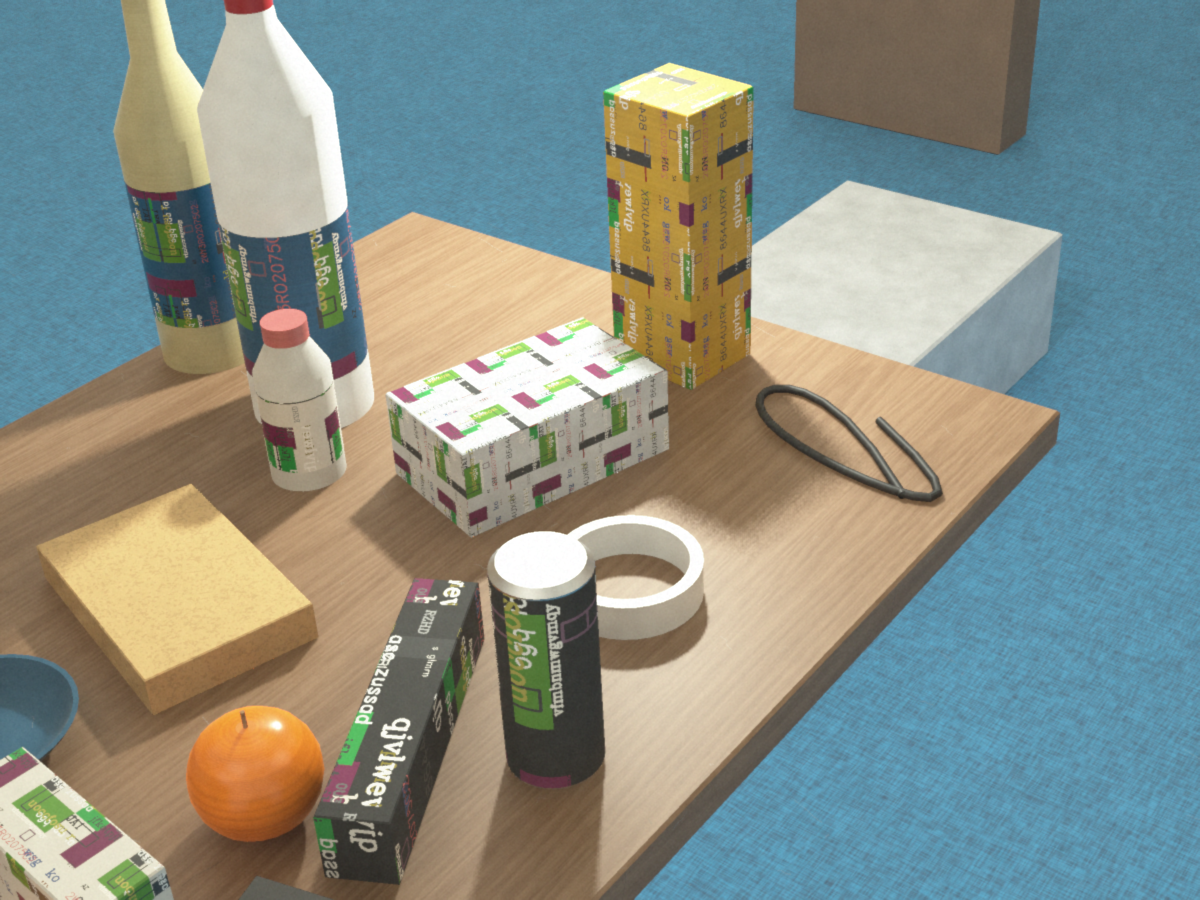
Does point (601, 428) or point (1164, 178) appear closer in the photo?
point (601, 428)

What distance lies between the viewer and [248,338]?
110.8 centimetres

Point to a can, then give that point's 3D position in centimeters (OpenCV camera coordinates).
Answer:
[548,658], at (-2.5, 10.2, 78.0)

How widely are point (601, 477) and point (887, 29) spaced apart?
2.456m

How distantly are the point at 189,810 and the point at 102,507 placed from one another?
0.306 metres

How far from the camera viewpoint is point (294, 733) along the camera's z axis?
79.7cm

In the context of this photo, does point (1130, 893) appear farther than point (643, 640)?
Yes

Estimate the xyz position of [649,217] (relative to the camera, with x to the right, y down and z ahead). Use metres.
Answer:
(0.035, -0.163, 1.116)

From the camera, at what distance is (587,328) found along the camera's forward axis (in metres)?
1.116

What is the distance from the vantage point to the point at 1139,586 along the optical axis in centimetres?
207.9

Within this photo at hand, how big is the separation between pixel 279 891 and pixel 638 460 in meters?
0.446

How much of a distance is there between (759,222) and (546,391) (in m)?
2.067

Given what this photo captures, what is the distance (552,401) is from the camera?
103.6cm

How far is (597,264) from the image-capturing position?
292.7 cm

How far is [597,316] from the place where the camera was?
4.154ft

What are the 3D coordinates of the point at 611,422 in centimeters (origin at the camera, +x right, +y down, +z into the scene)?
(0.8, -1.8, 105.5)

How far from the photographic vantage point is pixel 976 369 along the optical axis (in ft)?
7.719

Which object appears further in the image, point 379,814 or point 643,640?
point 643,640
